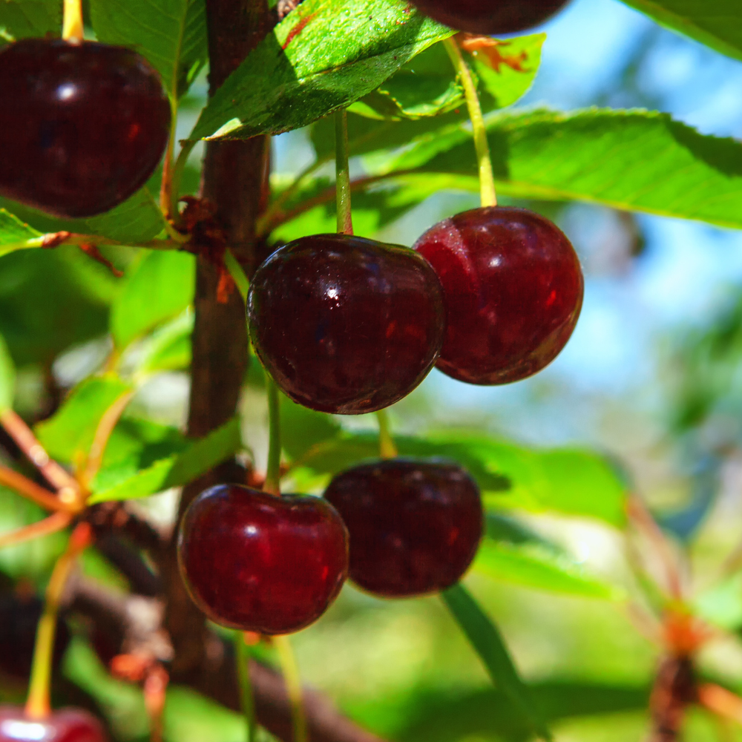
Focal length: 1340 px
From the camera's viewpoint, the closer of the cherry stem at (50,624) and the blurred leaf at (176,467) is the blurred leaf.
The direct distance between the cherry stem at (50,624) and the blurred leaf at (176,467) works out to 3.0 inches.
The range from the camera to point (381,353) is 5.0 inches.
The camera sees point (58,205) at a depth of 4.8 inches.
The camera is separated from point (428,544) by 6.2 inches.
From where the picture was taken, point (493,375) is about 5.4 inches away.
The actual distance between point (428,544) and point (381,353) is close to 1.5 inches.
